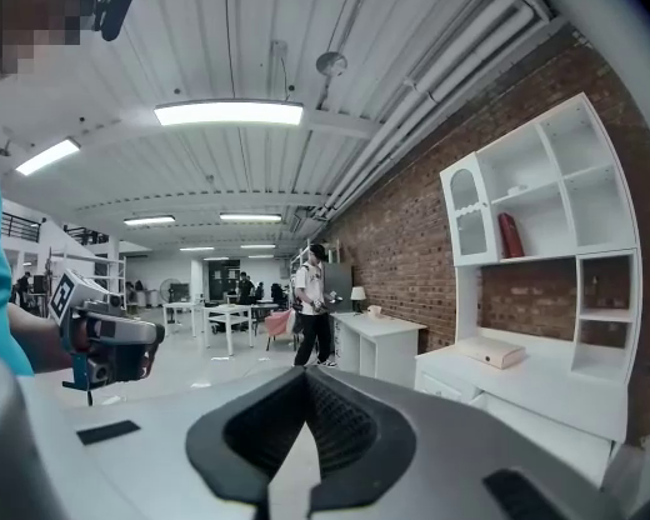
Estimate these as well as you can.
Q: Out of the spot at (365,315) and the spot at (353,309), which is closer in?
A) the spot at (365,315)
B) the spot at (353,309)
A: A
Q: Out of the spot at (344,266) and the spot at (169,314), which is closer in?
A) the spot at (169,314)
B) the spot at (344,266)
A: B
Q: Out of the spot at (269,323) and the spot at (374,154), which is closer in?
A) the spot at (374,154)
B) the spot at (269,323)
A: A
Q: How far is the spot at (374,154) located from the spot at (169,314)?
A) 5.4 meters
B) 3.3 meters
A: A
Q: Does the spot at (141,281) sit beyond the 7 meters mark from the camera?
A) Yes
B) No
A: B
